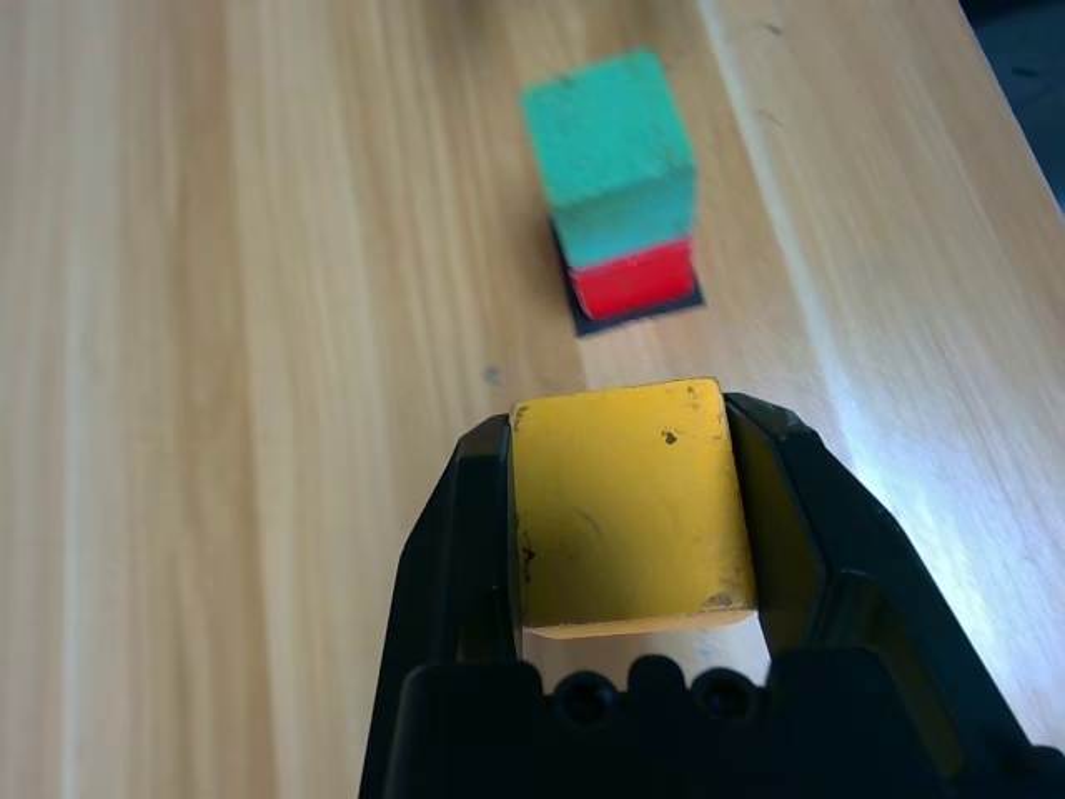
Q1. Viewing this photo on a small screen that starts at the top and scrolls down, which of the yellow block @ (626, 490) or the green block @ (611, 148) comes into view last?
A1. The yellow block

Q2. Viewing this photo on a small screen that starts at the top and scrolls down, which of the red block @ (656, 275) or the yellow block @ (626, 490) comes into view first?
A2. The red block

